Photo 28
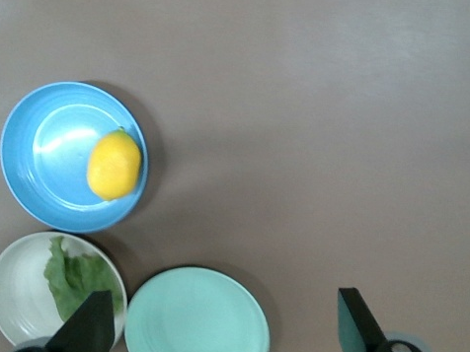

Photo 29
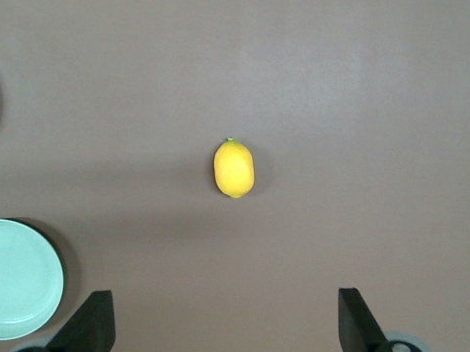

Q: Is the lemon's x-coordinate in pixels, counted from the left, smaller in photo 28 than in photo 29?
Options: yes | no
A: yes
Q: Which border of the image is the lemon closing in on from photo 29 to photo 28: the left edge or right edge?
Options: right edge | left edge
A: left edge
